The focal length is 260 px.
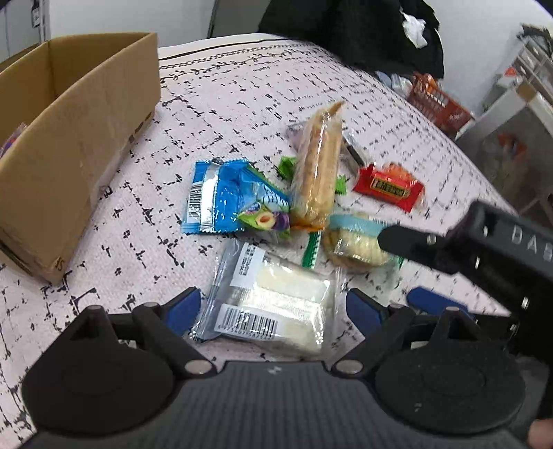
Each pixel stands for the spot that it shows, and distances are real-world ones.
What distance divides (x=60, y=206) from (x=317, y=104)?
30.8 centimetres

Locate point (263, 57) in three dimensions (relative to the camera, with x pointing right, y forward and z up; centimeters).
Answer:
(-1.6, 35.5, 28.5)

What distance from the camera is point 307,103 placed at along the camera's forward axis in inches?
11.90

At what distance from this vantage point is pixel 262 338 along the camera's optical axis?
0.124 metres

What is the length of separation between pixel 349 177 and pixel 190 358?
228 millimetres

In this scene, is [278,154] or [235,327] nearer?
[235,327]

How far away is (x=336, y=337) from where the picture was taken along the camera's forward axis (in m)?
0.150

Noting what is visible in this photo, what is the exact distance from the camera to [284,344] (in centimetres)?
12.6

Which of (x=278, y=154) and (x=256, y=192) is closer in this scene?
(x=256, y=192)

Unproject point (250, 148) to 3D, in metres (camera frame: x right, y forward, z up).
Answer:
(-0.022, 0.230, 0.076)

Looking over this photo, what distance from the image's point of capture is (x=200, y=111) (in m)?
0.244

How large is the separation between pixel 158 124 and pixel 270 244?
17.0cm

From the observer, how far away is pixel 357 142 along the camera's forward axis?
28.0 centimetres

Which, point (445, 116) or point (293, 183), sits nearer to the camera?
point (293, 183)

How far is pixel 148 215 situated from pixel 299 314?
0.407 feet

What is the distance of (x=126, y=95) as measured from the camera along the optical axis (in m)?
0.149

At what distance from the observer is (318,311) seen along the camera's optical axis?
139 millimetres

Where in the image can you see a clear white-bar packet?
(276,304)
